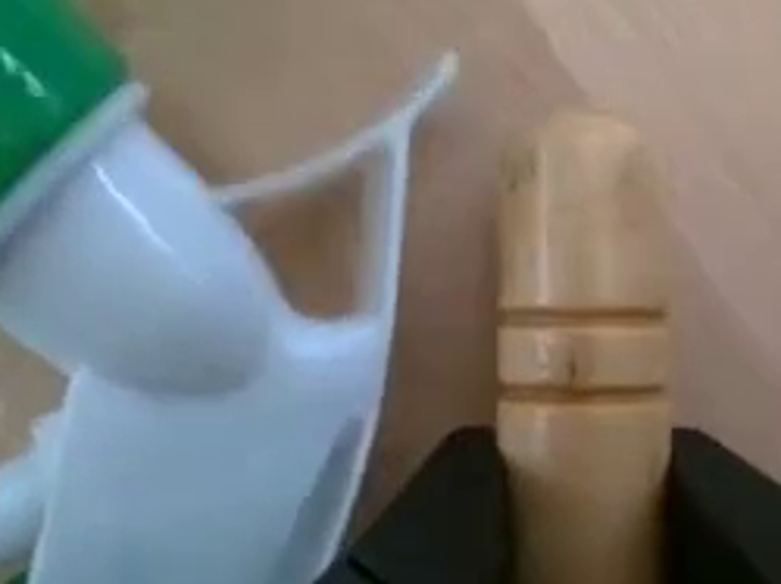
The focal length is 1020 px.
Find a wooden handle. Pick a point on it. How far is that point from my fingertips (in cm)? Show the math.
Where the fingertips would meet: pixel (588, 476), depth ≈ 10.9 cm
Wooden handle: pixel (582, 341), depth ≈ 9.3 cm
Forward = object depth - fingertip depth = 9.3 - 10.9 = -1.6 cm
Right of the fingertips ≈ -0.2 cm
Down from the fingertips ≈ -1.5 cm
Straight-line distance = √(forward² + right² + down²) = √((-1.6)² + (-0.2)² + (-1.5)²) = 2.2 cm
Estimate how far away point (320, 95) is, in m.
0.109
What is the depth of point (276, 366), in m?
0.089
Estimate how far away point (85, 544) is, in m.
0.089
